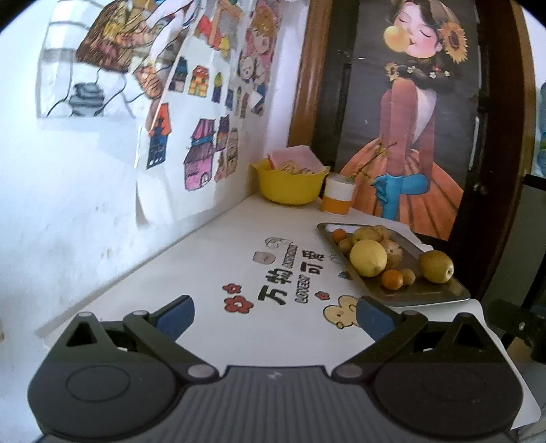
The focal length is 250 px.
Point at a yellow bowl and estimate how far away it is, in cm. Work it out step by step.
Pixel: (279, 186)
Endpoints: (258, 179), (320, 187)
Apparent size = √((320 - 258)² + (187 - 179)²) = 63 px
Real size ≈ 16.6 cm
Distance from the camera = focal length · real size / apparent size = 250 · 16.6 / 63 = 65.9 cm
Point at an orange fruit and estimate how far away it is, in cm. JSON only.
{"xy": [391, 279], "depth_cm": 32.7}
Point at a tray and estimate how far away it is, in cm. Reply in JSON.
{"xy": [421, 292], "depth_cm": 33.2}
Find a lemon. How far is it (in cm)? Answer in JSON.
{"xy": [368, 256], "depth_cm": 34.6}
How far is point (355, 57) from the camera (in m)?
0.794
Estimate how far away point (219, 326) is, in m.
0.221
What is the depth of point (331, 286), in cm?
32.4
